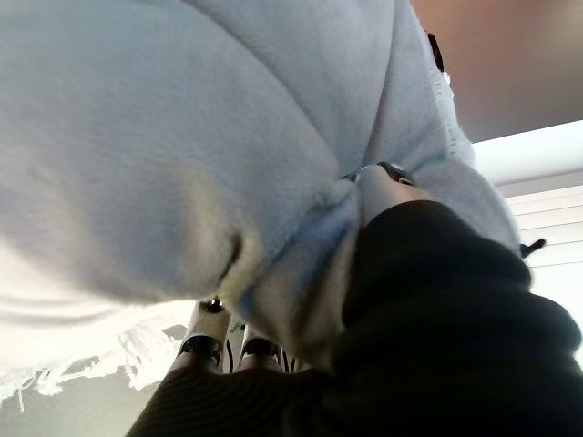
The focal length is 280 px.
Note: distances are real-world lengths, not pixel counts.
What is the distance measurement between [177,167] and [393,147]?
0.07 meters

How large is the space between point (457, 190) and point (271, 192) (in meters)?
0.06

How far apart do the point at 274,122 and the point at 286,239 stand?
30 millimetres

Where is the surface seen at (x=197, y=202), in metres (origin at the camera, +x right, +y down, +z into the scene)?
(-0.020, -0.005, 0.064)

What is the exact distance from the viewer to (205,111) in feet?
0.21

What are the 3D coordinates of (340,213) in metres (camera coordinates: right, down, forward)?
(0.014, -0.002, 0.072)

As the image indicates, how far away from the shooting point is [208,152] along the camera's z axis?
2.48 inches

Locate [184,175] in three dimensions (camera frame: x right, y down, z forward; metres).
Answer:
(-0.023, -0.011, 0.062)

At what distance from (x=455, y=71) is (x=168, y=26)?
935 millimetres

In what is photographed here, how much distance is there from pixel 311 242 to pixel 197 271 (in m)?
0.03

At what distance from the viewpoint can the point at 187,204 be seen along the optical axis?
6.4cm

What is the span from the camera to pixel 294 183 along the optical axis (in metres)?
0.07

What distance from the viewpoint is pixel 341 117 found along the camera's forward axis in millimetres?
87

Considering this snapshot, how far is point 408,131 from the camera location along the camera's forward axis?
0.10m

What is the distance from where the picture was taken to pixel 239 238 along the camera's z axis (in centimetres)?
6.8

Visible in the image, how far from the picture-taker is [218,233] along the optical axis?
6.6 cm

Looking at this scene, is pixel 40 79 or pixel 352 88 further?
pixel 352 88

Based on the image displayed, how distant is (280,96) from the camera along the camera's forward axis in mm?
71

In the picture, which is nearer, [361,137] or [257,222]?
[257,222]

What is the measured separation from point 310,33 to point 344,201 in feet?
0.16
